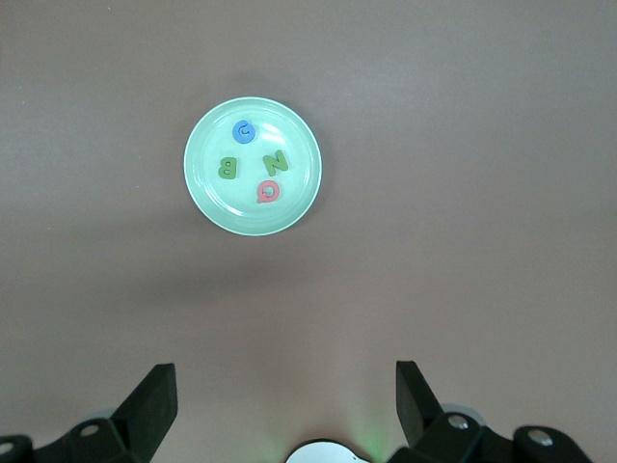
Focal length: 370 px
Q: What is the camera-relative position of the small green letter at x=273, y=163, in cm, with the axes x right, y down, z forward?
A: -5.6, -10.4, 55.6
